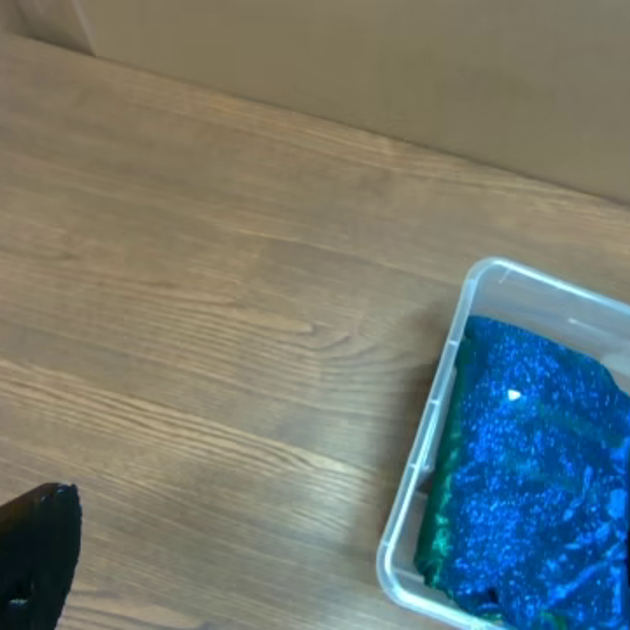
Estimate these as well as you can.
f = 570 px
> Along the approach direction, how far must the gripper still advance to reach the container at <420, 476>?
10.9 inches
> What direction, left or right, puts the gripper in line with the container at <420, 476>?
right
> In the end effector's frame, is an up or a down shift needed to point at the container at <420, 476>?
down
